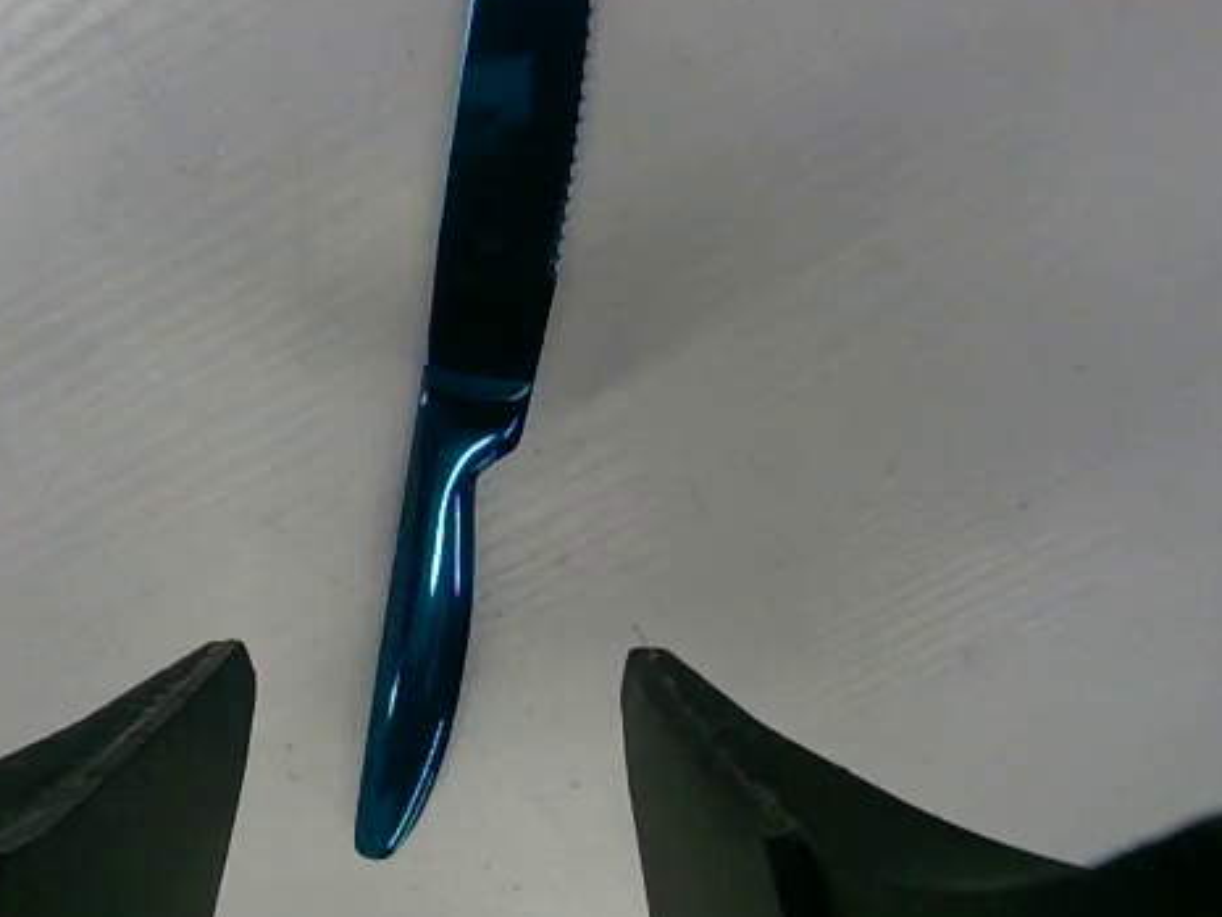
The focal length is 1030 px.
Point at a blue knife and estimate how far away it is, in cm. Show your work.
Position in the image: (476, 350)
Edges: (425, 373), (531, 388)
Apparent size = √((531 - 425)² + (388 - 373)²) = 107 px
Physical size ≈ 1.9 cm
Distance from the camera = focal length · physical size / apparent size = 1030 · 1.9 / 107 = 18.3 cm
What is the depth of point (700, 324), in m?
0.180
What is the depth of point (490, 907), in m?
0.246
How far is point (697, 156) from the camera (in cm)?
16.7
